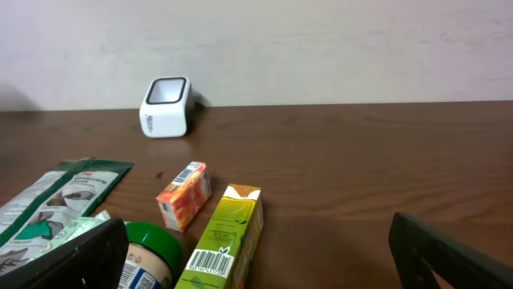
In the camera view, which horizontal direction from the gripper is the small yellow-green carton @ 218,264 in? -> left
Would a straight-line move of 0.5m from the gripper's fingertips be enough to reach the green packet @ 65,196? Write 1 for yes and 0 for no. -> 1
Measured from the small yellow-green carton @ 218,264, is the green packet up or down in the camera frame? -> up
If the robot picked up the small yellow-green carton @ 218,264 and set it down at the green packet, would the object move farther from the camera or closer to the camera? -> farther
